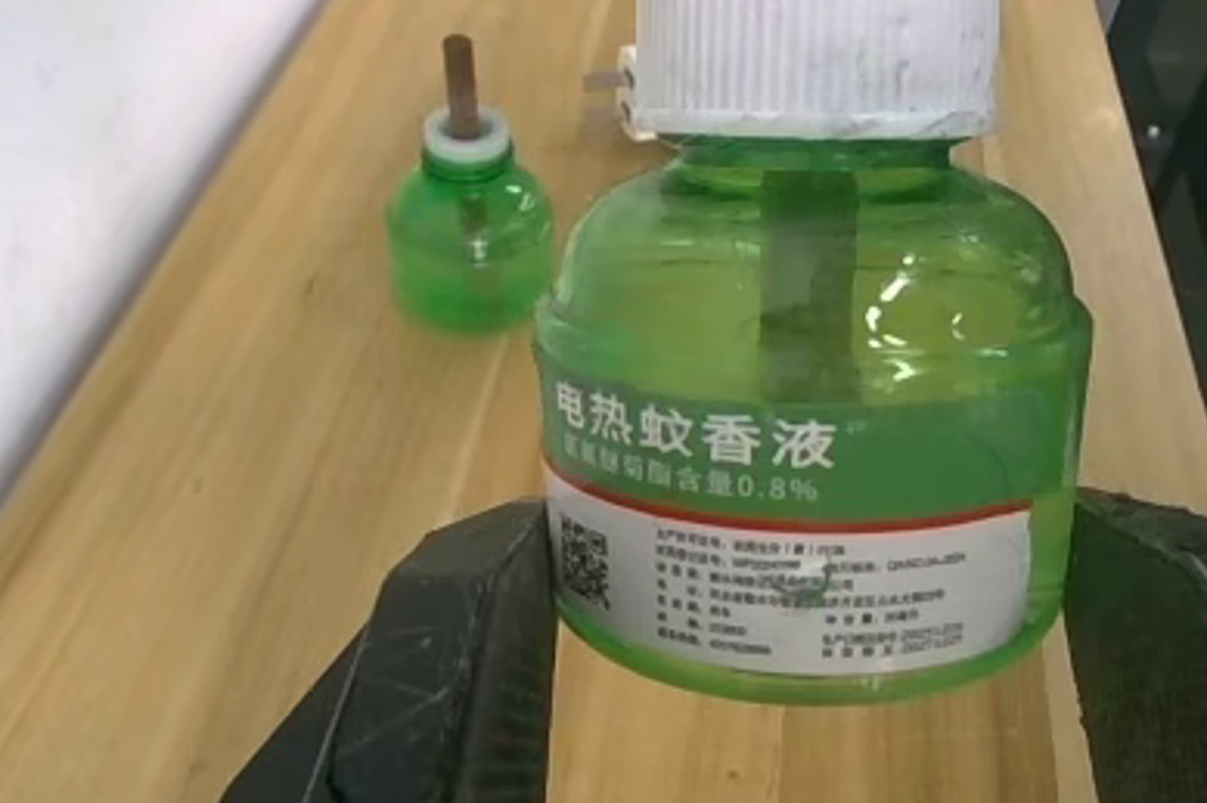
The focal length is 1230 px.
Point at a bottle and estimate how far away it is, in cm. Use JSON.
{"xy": [817, 333], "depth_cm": 8.1}
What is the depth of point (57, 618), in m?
0.254
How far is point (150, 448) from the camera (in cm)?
28.6
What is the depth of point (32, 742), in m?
0.235
